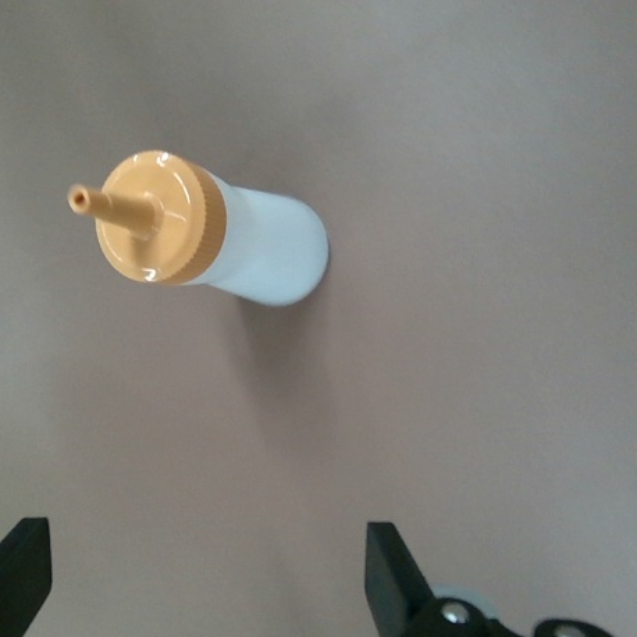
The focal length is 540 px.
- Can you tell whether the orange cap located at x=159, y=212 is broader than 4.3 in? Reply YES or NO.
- NO
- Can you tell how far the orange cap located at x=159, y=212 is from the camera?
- It's about 21.0 cm away.
